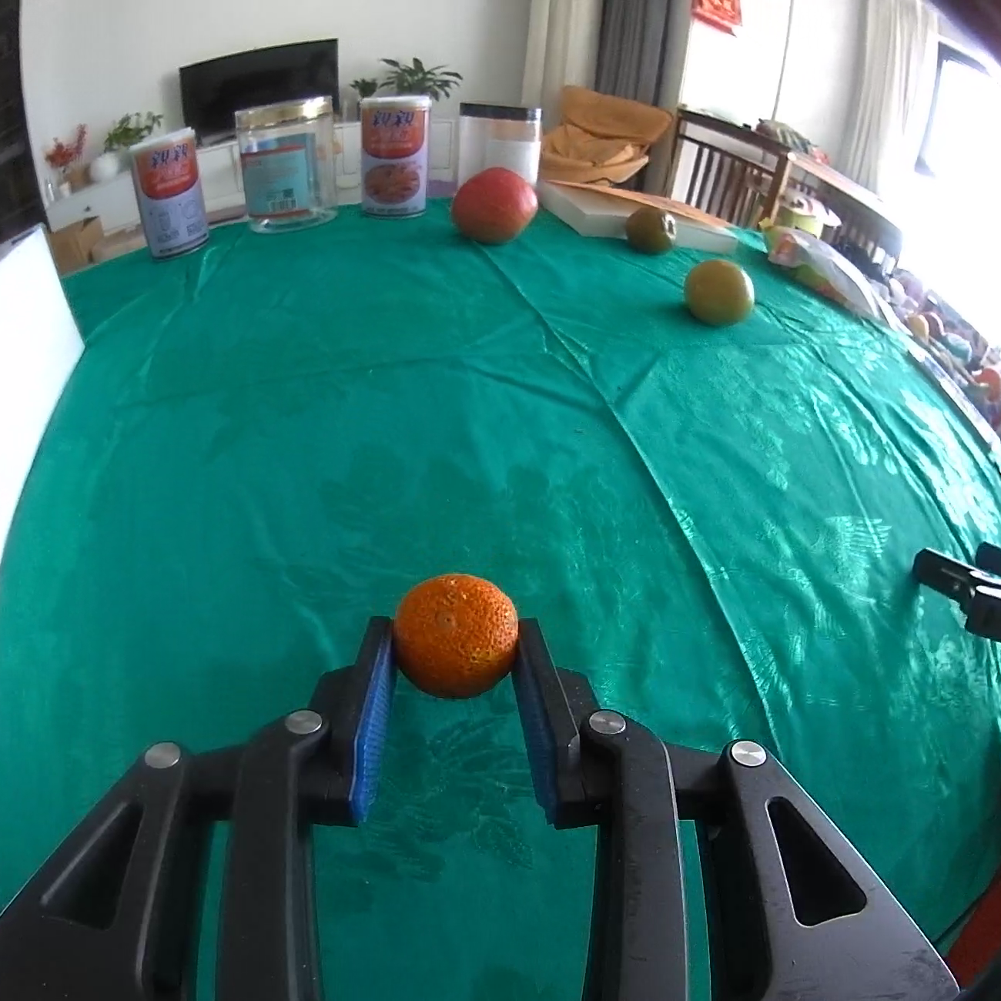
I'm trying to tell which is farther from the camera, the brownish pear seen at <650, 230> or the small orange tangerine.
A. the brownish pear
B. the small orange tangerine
A
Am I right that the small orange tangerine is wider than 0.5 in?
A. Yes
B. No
A
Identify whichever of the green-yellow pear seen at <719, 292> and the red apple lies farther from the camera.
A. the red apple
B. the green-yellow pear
A
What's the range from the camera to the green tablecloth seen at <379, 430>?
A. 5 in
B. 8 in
B
